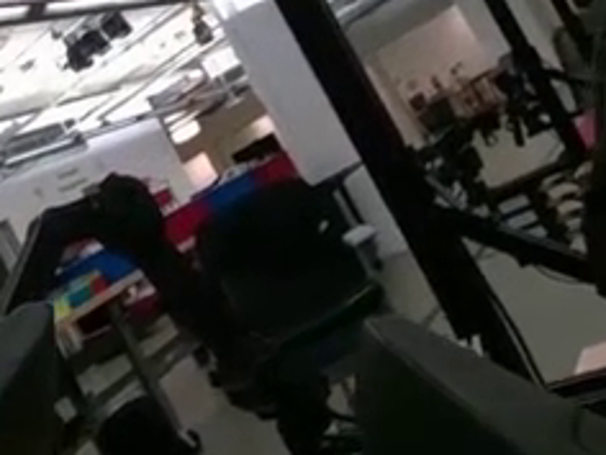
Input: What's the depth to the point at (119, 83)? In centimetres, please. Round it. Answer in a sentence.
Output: The point at (119, 83) is at a depth of 528 centimetres.
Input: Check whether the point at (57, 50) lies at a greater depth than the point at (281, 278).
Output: yes
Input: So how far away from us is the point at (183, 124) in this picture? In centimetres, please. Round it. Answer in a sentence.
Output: The point at (183, 124) appears at a camera distance of 544 centimetres.
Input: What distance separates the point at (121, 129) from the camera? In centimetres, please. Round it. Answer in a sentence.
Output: The distance between the lens and the point at (121, 129) is 541 centimetres.
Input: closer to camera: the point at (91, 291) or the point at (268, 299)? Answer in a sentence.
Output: Of the point at (91, 291) and the point at (268, 299), the one in front from the camera's view is the point at (268, 299).
